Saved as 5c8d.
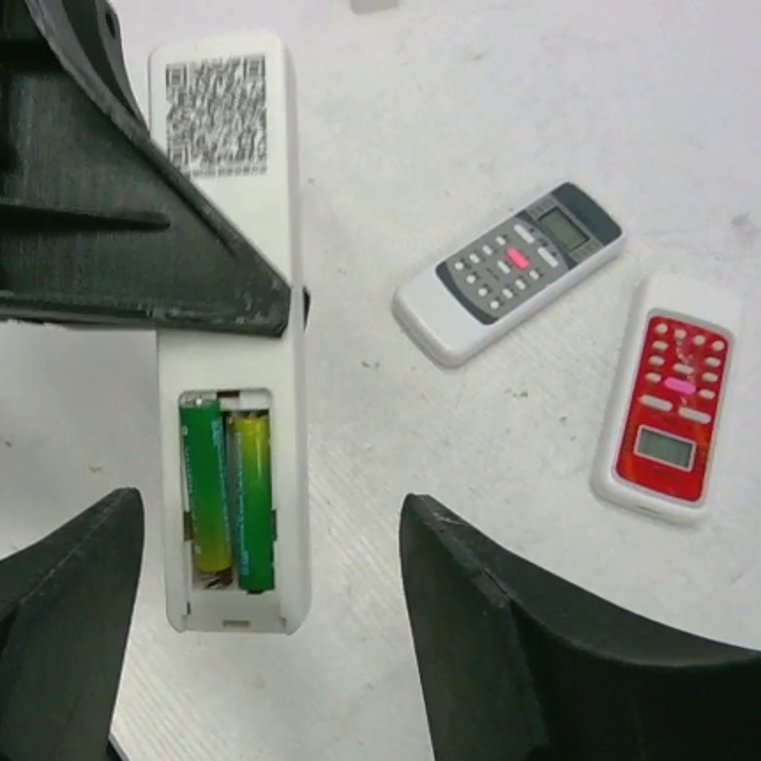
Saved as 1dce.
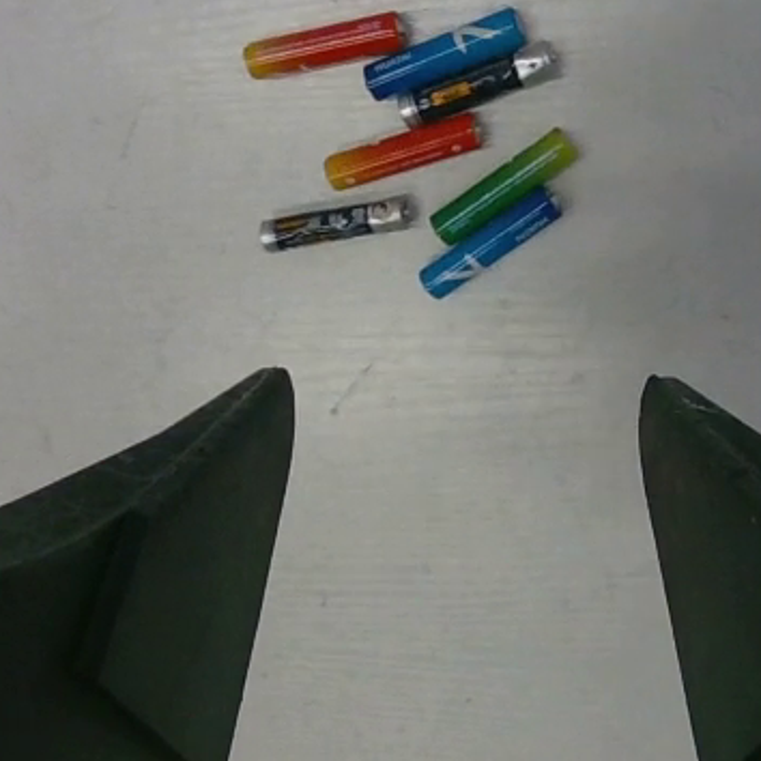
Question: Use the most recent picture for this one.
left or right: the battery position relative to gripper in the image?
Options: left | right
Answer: right

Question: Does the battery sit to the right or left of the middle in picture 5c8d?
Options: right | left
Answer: left

